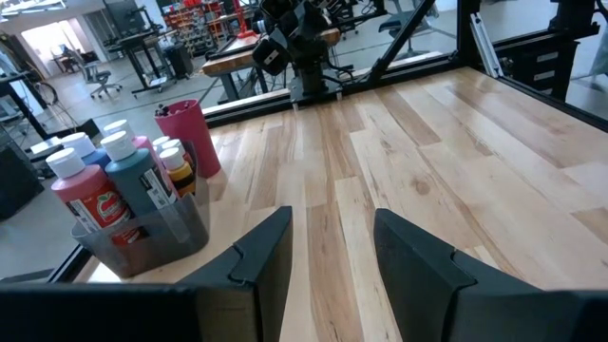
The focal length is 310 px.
The gap from the gripper tips to the grey bin at [152, 233] is around 0.318m.
